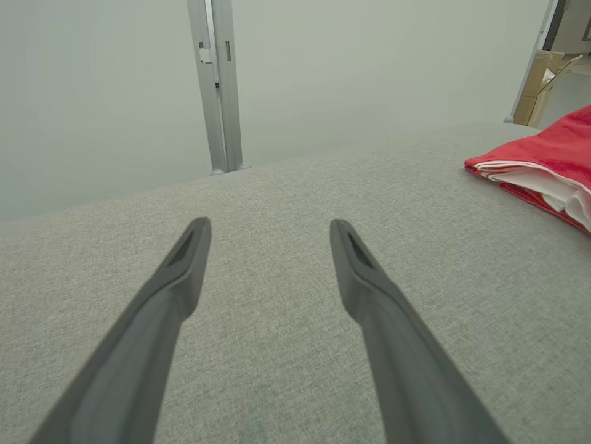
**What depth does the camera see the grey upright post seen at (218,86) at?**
60.1 centimetres

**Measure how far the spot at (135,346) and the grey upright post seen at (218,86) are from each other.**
63.7 centimetres

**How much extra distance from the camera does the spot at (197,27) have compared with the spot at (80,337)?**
35.0 centimetres

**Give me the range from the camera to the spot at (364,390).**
16.4 centimetres

